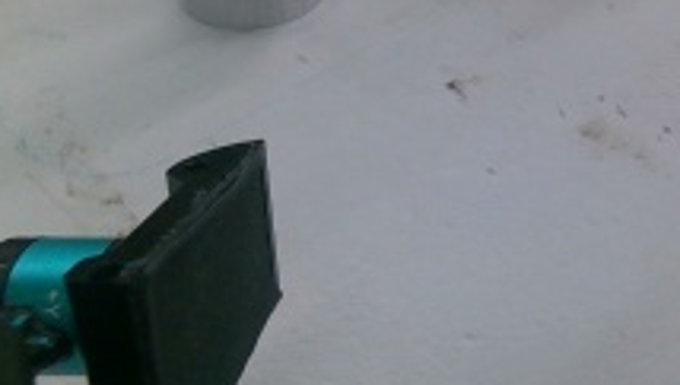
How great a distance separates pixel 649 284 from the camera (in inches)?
6.82

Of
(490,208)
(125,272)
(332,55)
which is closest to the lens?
(125,272)

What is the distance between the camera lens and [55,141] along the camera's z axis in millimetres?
236

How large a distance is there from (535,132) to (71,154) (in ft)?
0.48

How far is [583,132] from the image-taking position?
0.711 feet

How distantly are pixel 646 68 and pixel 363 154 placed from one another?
0.11m

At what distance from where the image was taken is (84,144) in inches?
9.21

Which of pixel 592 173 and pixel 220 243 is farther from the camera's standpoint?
pixel 592 173

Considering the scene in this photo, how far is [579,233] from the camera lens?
0.615 feet

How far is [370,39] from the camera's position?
26.3 cm

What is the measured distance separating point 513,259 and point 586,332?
0.094 ft

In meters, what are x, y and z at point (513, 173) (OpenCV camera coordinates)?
(0.054, -0.006, 0.207)

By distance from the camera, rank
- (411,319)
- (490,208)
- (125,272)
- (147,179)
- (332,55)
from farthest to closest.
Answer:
1. (332,55)
2. (147,179)
3. (490,208)
4. (411,319)
5. (125,272)

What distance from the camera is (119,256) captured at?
0.08 m

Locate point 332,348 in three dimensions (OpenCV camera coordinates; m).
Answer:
(-0.001, 0.038, 0.171)

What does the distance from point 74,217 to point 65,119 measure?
1.88 inches

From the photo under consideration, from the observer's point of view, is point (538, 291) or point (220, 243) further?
point (538, 291)

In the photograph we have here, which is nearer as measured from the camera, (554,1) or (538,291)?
(538,291)

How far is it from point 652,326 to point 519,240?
0.140ft

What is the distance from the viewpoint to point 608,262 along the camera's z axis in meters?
0.18

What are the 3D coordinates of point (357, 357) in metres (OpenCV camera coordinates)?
(0.005, 0.040, 0.169)

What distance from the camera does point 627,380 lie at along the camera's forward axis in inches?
6.13

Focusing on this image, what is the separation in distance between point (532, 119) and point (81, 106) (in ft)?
0.50
